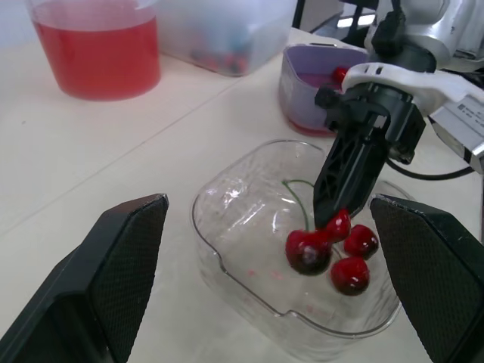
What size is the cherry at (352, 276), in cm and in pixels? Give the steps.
True size ~ 3.0 cm
Endpoints: (330, 276), (369, 276)
Apparent size = 369 - 330 = 39 px
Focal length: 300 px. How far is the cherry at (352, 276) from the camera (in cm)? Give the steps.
Depth = focal length * true size / apparent size = 300 * 3.0 / 39 = 23.1 cm
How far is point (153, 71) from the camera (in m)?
0.47
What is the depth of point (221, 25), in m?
0.46
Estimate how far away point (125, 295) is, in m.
0.07
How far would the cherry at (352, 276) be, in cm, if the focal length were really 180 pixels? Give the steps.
Depth = focal length * true size / apparent size = 180 * 3.0 / 39 = 13.8 cm
